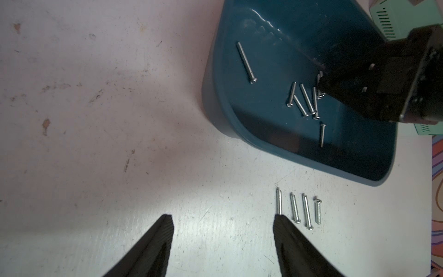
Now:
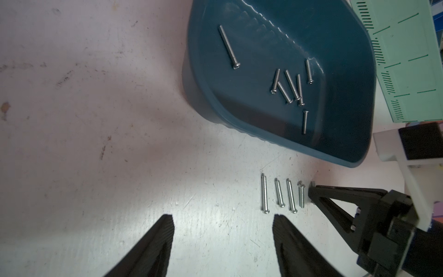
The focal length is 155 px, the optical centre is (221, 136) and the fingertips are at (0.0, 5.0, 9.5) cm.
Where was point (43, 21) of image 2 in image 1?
[81, 45]
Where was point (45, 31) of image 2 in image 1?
[82, 54]
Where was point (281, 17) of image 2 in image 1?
[297, 30]
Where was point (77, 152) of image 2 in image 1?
[105, 165]
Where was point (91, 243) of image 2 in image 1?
[113, 252]
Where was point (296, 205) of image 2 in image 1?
[312, 221]
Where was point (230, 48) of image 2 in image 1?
[247, 63]
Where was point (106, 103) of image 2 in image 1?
[132, 119]
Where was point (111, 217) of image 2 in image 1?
[131, 227]
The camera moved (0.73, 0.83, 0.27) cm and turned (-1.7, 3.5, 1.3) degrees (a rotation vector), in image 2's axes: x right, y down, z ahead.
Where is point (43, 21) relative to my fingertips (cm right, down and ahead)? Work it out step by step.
Match in image 1: (81, 45)
Lens distortion: small
With the camera's turn undone = (81, 45) rotated by (1.7, -3.5, -1.3) degrees = (58, 36)
Parallax in x = 58 - 43 = 15 px
Pixels from centre = 58 - 221 = -163 px
Depth = (focal length * move right - pixels from centre * move ahead) / parallax = (155 * 0.73 - (-163) * 0.27) / 15 = (113.15 - (-44.01)) / 15 = 157.16 / 15 = 10.5 cm
Right of the camera ~ -12.1 cm
Down from the camera ~ -7.3 cm
Offset = (right, down, depth) - fingertips = (-12.1, -7.3, 10.5) - (0.0, 5.0, 9.5) = (-12.1, -12.3, 1.0) cm
Would the fingertips close on that exact spot? no
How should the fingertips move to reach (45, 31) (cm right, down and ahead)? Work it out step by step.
Match in image 1: (82, 54)
Lens distortion: small
With the camera's turn undone = (82, 54) rotated by (1.7, -3.5, -1.3) degrees = (59, 46)
Parallax in y = 46 - 31 = 15 px
Pixels from centre = 46 - 136 = -90 px
Depth = (focal length * move down - pixels from centre * move ahead) / parallax = (155 * 0.83 - (-90) * 0.27) / 15 = (128.65 - (-24.3)) / 15 = 152.95 / 15 = 10.2 cm
Right of the camera ~ -11.7 cm
Down from the camera ~ -6.5 cm
Offset = (right, down, depth) - fingertips = (-11.7, -6.5, 10.2) - (0.0, 5.0, 9.5) = (-11.7, -11.5, 0.7) cm
Would the fingertips close on that exact spot? no
